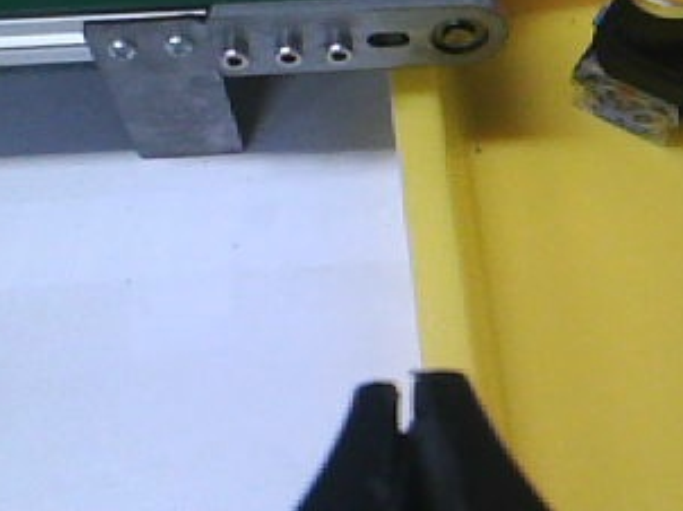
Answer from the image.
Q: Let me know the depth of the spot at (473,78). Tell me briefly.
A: 36.3 centimeters.
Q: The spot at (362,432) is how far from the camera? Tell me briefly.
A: Maybe 10.1 centimeters.
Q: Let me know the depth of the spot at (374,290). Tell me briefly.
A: The camera is 33.5 centimeters from the spot at (374,290).
